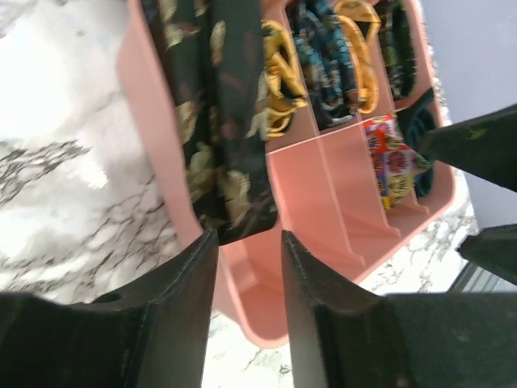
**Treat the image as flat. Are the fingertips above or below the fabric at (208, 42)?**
Below.

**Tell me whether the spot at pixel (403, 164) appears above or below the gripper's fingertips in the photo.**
Above.

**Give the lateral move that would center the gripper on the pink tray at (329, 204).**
Right: 6.5 centimeters.

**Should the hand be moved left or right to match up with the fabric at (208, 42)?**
Left.

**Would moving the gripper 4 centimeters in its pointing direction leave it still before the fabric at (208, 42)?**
Yes.

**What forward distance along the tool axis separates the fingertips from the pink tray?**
8.9 centimeters.

